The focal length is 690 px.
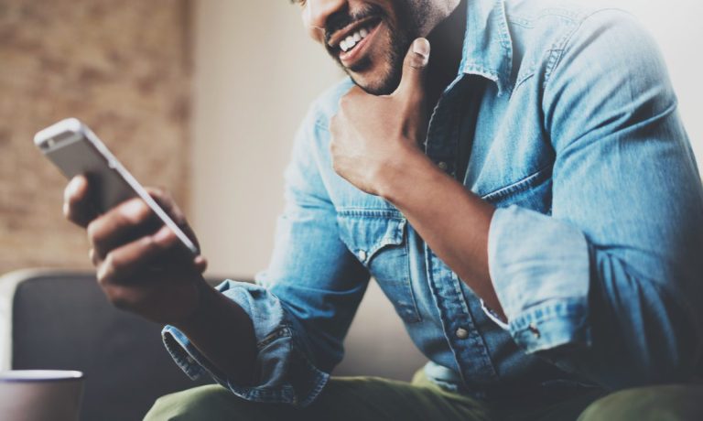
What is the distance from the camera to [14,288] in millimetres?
1181

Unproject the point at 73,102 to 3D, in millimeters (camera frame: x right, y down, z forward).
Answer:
(-1123, -435, 2777)

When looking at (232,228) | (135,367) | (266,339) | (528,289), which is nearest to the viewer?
(528,289)

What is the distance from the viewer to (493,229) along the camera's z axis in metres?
0.67

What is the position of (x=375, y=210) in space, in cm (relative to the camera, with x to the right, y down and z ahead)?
(3, 0, 98)

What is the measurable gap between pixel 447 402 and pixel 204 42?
2304 millimetres

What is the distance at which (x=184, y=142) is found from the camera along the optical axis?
117 inches

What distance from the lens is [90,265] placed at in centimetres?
284

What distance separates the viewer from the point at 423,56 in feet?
2.81

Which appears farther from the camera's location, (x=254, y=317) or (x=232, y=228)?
(x=232, y=228)

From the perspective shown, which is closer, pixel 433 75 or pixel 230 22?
pixel 433 75

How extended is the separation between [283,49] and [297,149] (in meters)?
1.27

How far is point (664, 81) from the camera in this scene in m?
0.74

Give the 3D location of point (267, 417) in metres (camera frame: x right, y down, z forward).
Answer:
(-0.10, 0.25, 0.82)

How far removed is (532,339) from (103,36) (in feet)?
8.74

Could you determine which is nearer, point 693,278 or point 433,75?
point 693,278

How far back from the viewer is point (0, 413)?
0.74 m

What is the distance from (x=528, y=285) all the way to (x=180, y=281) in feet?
1.12

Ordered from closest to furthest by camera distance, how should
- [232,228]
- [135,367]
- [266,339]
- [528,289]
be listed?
[528,289] → [266,339] → [135,367] → [232,228]

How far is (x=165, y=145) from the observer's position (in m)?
2.95

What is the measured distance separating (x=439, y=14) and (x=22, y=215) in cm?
221

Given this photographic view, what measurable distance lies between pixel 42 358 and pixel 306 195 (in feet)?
1.77

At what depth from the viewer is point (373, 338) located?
1.42m
